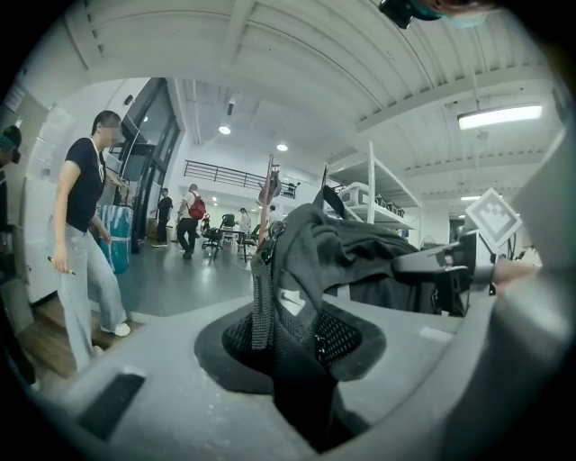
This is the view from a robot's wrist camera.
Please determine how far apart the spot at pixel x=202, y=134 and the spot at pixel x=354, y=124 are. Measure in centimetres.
618 cm.

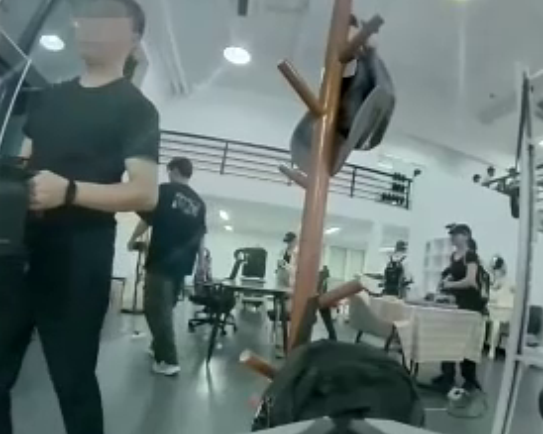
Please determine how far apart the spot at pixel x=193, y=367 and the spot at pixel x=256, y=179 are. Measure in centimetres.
441 cm.

